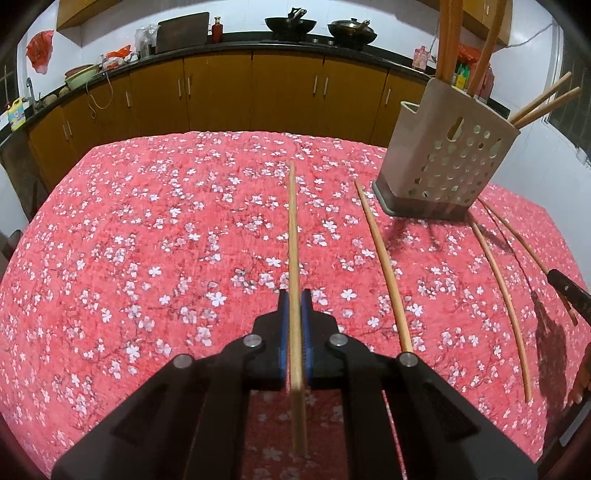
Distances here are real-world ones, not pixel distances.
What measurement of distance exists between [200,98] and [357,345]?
1369mm

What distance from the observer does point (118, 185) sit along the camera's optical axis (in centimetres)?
20.6

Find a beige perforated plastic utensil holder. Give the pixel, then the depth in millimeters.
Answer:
[447, 162], 165 millimeters

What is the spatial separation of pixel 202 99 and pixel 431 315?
1362mm

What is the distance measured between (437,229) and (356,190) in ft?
0.330

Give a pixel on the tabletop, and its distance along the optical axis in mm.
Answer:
(129, 258), 150 mm

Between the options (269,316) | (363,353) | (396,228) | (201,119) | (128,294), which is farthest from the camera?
(201,119)

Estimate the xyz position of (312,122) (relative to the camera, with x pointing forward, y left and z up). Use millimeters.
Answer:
(1200, -103, 694)

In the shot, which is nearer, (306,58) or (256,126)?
(306,58)

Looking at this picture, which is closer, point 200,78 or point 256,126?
point 200,78

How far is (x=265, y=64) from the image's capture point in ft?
2.971

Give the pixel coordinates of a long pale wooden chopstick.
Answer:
(293, 236)

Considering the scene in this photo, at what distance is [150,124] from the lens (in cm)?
106.0

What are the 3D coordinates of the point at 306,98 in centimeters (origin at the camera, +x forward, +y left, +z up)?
(107.9, -6.3, 78.6)

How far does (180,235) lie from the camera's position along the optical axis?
172 mm

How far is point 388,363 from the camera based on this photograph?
2.78 inches

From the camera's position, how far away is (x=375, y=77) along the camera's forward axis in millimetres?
967

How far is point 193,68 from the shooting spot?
0.861 m

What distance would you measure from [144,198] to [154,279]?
106 mm

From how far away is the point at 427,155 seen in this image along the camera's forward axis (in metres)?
0.162
